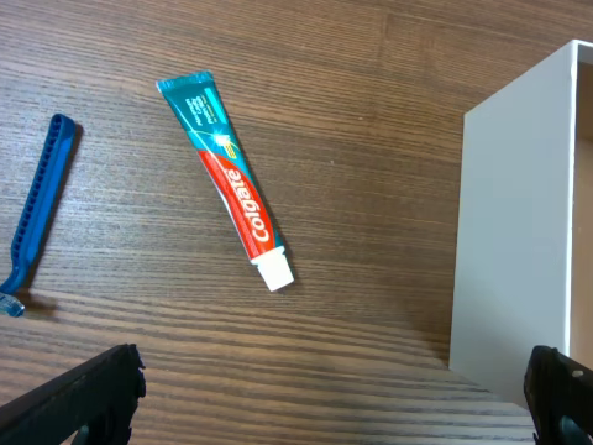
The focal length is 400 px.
Right now, the white lid at <273, 261> is 14.8 centimetres from the gripper tips.
